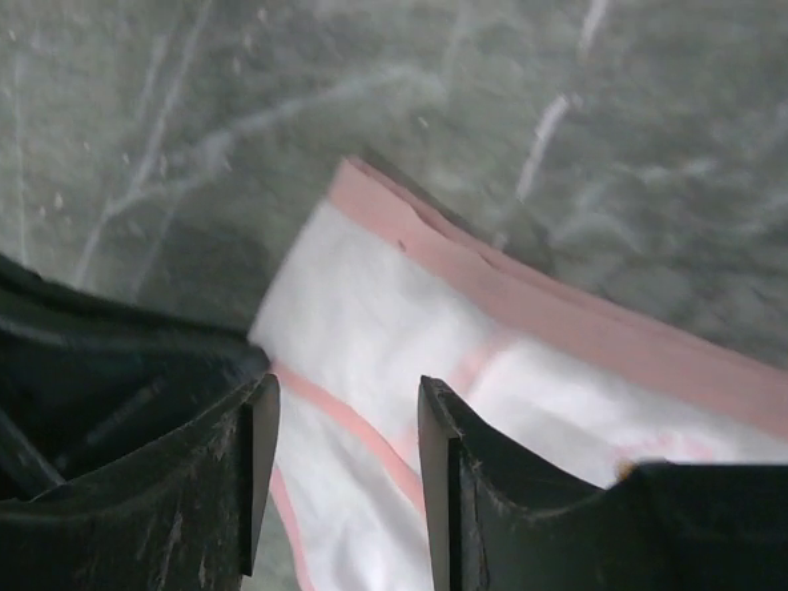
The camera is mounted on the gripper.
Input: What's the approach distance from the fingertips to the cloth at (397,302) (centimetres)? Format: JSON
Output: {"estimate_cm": 5.2}
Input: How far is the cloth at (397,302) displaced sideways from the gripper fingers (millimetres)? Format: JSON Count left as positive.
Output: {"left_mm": -15}
